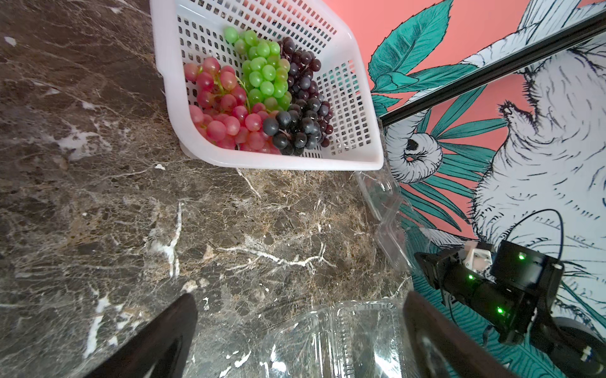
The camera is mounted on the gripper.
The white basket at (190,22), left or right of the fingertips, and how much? Something like 14.1cm left.
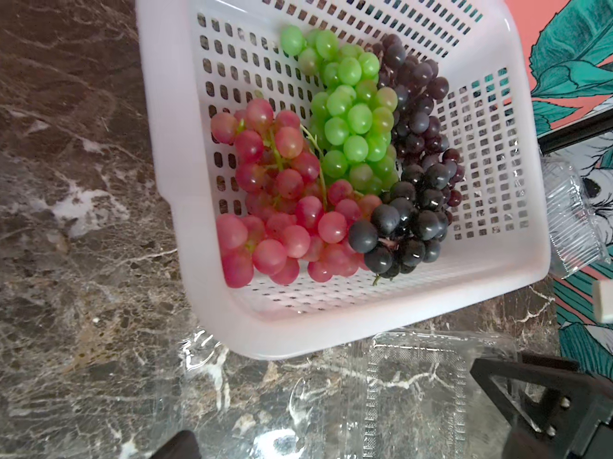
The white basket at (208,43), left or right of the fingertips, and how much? Something like 9.9cm left.
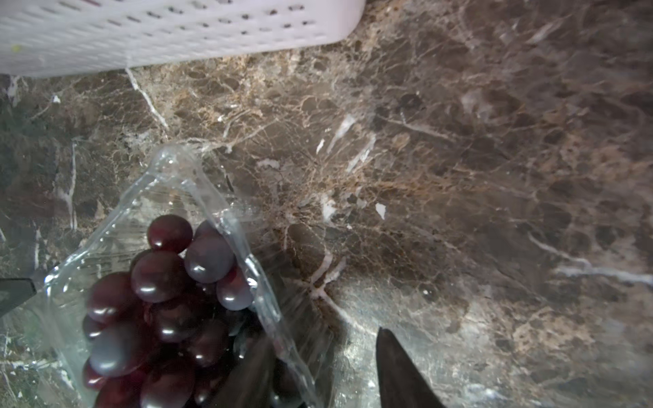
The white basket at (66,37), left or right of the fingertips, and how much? Something like 12.3cm left.
